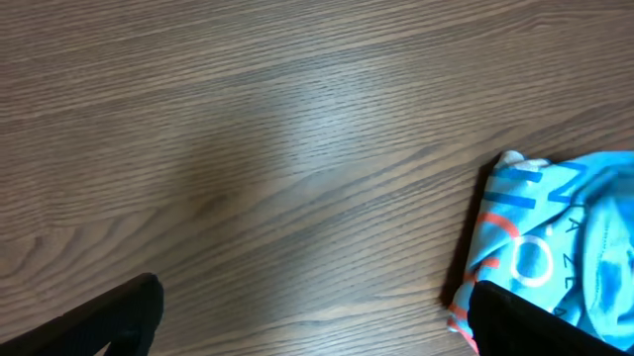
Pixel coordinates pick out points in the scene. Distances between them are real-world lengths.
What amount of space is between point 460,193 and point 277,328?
0.201 m

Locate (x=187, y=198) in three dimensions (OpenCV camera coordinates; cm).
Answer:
(-10.6, 1.6, 26.2)

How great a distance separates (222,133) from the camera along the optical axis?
0.260 metres

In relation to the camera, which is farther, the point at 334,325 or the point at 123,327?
the point at 334,325

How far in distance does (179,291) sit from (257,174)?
0.386 feet

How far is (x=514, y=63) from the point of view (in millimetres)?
281

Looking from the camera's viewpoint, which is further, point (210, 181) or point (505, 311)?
point (210, 181)

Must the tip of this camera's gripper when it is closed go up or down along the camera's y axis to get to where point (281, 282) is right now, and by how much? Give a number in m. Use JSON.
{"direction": "down", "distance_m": 0.055}

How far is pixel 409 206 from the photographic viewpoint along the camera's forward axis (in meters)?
0.283

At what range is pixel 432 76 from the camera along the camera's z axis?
0.274 meters

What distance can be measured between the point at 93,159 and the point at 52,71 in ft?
0.237

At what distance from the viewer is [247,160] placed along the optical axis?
0.264 metres

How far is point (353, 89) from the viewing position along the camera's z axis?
268 mm

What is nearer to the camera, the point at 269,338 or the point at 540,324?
the point at 540,324

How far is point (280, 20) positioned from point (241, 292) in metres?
0.228

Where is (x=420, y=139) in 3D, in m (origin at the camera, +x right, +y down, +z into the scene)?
(0.089, -0.034, 0.278)

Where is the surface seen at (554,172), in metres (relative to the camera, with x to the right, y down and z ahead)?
(0.179, -0.005, 0.241)

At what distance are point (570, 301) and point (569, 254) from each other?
37 millimetres

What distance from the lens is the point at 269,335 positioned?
0.280m

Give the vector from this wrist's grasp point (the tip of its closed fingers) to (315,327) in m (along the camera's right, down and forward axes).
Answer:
(-0.001, 0.098, 0.188)

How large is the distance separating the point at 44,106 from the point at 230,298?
21.0 cm

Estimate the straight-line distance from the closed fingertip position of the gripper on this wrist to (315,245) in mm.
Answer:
183

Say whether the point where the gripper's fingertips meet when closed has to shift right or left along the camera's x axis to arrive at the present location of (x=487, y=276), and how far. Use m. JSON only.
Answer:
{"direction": "right", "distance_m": 0.134}

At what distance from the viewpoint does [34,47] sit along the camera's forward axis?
24.1 cm

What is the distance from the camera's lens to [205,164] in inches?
10.28
